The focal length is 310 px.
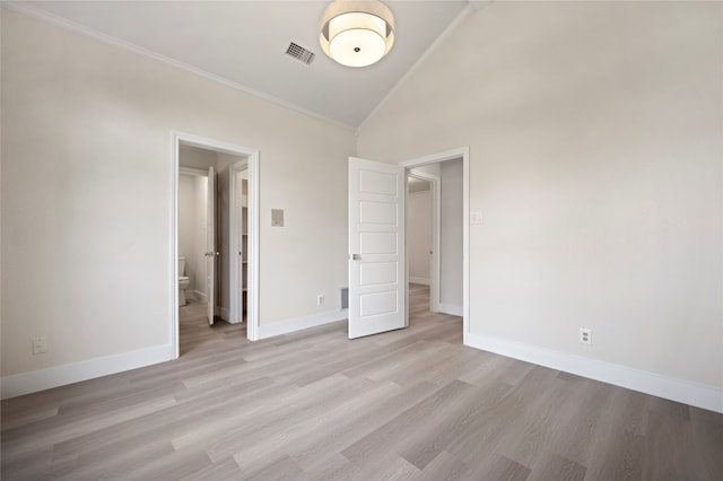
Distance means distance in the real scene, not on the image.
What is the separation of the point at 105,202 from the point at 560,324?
4092mm

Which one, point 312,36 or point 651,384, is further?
point 312,36

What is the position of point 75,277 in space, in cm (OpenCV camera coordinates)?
(-230, 30, 246)

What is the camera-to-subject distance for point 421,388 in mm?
2371

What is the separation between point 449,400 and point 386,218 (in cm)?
219

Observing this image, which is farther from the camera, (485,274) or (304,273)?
(304,273)

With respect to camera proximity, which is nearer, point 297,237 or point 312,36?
point 312,36

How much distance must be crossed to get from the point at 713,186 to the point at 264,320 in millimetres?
4062

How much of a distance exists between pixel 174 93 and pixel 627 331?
4490 mm

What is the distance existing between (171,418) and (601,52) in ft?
13.9

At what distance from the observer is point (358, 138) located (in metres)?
4.68

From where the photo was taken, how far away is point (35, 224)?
2311mm

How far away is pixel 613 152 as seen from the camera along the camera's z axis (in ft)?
8.09

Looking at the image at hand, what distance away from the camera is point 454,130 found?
346cm

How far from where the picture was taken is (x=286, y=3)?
2740 millimetres

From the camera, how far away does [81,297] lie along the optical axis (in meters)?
2.50

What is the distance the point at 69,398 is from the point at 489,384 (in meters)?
3.16

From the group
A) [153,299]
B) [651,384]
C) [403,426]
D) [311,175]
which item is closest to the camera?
[403,426]

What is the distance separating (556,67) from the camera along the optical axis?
2.76 metres

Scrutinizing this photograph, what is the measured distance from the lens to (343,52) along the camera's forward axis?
203cm

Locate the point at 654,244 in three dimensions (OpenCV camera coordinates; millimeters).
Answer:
(2201, 30, 2301)

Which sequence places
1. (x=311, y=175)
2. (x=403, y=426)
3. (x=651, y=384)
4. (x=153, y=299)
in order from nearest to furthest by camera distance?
1. (x=403, y=426)
2. (x=651, y=384)
3. (x=153, y=299)
4. (x=311, y=175)

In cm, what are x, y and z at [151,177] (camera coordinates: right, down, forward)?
(-193, -58, 282)
